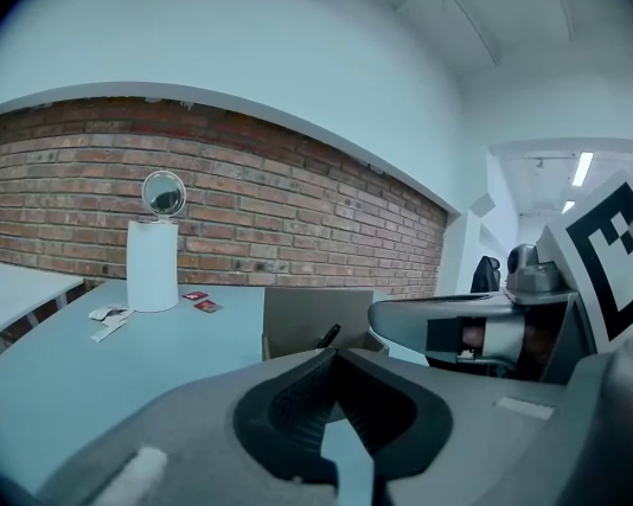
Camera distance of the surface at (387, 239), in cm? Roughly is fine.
99 centimeters
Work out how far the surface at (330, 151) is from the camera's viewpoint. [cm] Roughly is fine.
76 centimeters
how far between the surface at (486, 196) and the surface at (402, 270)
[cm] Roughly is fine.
97 centimeters
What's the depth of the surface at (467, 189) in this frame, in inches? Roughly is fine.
45 inches
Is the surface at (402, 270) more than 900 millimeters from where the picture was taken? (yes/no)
Yes
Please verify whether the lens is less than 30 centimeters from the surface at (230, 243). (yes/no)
No
